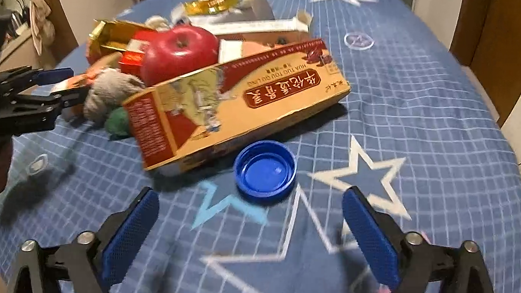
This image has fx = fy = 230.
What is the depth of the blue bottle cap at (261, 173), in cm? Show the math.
True span ≈ 4.2 cm
Endpoints: (233, 173), (296, 173)
Apparent span = 296 − 233 = 63 px
Distance = focal length × true span / apparent span = 230 × 4.2 / 63 = 15.3 cm
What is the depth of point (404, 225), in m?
0.119
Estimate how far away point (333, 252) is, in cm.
11.9
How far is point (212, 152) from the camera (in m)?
0.161
